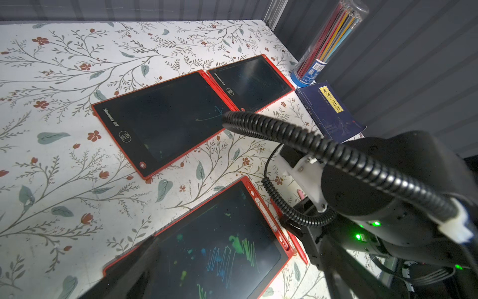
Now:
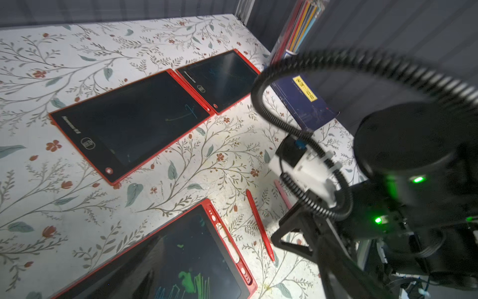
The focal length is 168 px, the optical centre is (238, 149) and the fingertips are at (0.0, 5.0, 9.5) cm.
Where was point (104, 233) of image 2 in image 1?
[136, 226]
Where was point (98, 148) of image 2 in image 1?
[133, 142]
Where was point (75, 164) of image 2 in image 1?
[112, 155]
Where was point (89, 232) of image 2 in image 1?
[121, 224]
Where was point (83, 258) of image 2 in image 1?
[115, 248]
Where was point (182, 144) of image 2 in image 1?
[210, 145]
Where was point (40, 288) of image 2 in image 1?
[76, 272]
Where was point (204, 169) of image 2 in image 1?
[230, 172]
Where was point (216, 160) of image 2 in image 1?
[242, 164]
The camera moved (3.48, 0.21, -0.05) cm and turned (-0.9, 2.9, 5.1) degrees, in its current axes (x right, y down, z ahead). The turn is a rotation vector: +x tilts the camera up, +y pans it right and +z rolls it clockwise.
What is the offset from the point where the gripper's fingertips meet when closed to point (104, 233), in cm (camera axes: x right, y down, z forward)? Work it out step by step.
Same point in image 1: (136, 226)
Lens distortion: small
Without the rotation = (136, 226) rotated by (0.9, -2.9, -5.1) degrees = (132, 235)
Disparity in x = 132 − 104 = 28 px
Pixels from centre = 132 − 238 = -106 px
Depth = (focal length × move right − pixels from centre × move ahead) ÷ disparity = (168 × 3.48 − (-106) × (-0.05)) ÷ 28 = (584.64 − 5.3) ÷ 28 = 579.34 ÷ 28 = 20.7 cm
Right of the camera ≈ -16.6 cm
Down from the camera ≈ 9.8 cm
Offset = (right, down, depth) − fingertips = (-16.6, 9.8, 20.7) − (0.0, 5.0, 9.5) = (-16.6, 4.8, 11.2) cm
Would closing now pinch that exact spot? no
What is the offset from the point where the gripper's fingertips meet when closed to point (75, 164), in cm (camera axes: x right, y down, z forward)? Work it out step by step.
Same point in image 1: (112, 155)
Lens distortion: small
Without the rotation = (112, 155) rotated by (0.9, -2.9, -5.1) degrees = (99, 165)
Disparity in x = 99 − 75 = 24 px
Pixels from centre = 99 − 238 = -139 px
Depth = (focal length × move right − pixels from centre × move ahead) ÷ disparity = (168 × 3.48 − (-139) × (-0.05)) ÷ 24 = (584.64 − 6.95) ÷ 24 = 577.69 ÷ 24 = 24.1 cm
Right of the camera ≈ -23.6 cm
Down from the camera ≈ 2.0 cm
Offset = (right, down, depth) − fingertips = (-23.6, 2.0, 24.1) − (0.0, 5.0, 9.5) = (-23.6, -3.0, 14.6) cm
Would closing now pinch that exact spot? no
